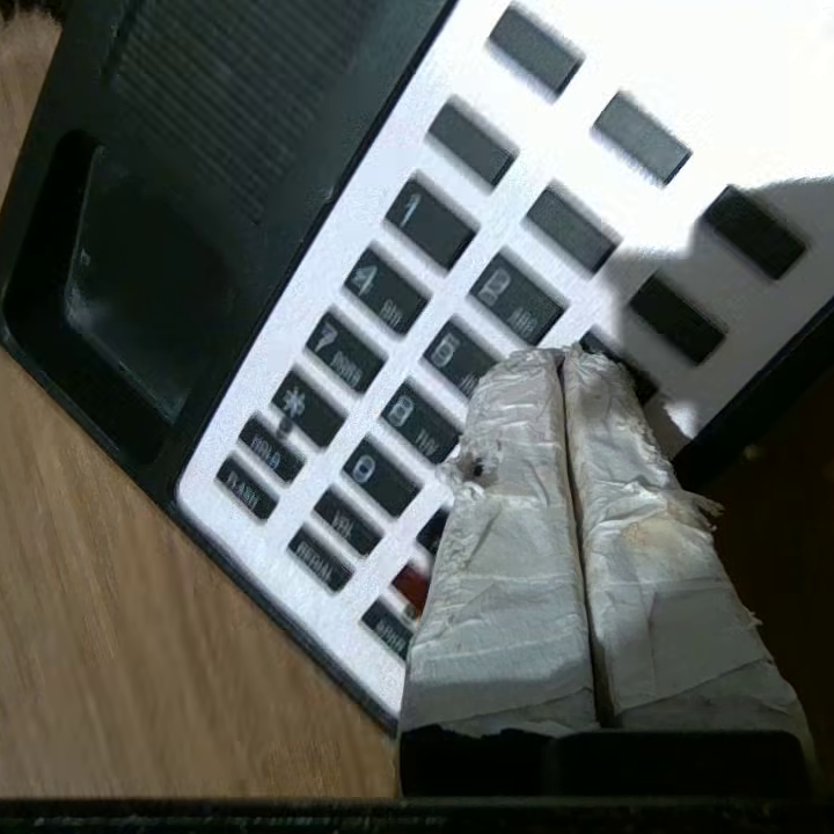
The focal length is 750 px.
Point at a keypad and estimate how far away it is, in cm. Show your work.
Location: (513, 297)
Edge pixels: (484, 272), (549, 328)
Size in pixels = sqrt((549 - 484)^2 + (328 - 272)^2) = 86 px
Real size: about 1.5 cm
Depth = focal length * real size / size in pixels = 750 * 1.5 / 86 = 13.1 cm
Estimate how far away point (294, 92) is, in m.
0.134
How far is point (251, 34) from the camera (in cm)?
13.3
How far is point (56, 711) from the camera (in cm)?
22.9
